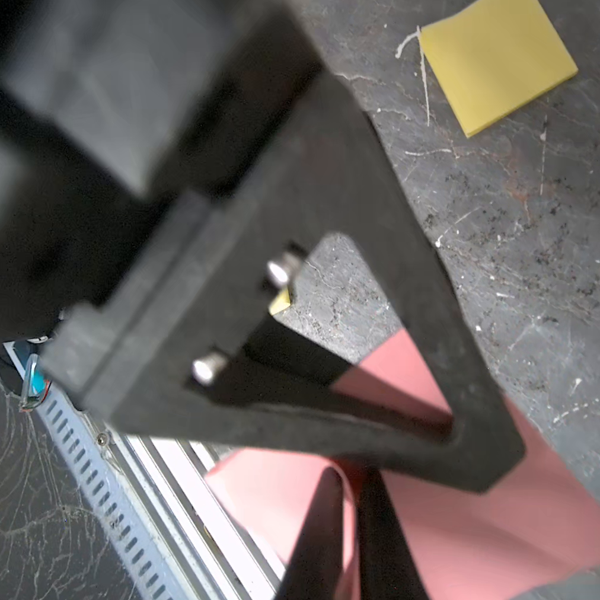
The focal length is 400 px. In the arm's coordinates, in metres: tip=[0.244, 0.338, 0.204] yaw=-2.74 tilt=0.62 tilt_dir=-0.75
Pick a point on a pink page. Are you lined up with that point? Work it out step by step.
Pink page: pixel (492, 543)
Where the gripper would land, going straight down: (358, 484)
Error right in the picture: about 0.031 m
Error up in the picture: about -0.012 m
Picture right, in the arm's axes = (cos(yaw), sin(yaw)) = (cos(-2.74), sin(-2.74)) = (-0.920, -0.391)
Picture up, in the arm's axes = (-sin(yaw), cos(yaw)) = (0.391, -0.920)
Move = error right * picture right + error up * picture up = 0.031 * (-0.920, -0.391) + (-0.012) * (0.391, -0.920) = (-0.033, -0.001) m
Target = tip + move = (0.244, 0.338) + (-0.033, -0.001) = (0.211, 0.337) m
Distance to move = sqrt((-0.033)^2 + (-0.001)^2) = 0.033 m
Lined up (within 0.02 m)? 0.033 >= 0.02, so no
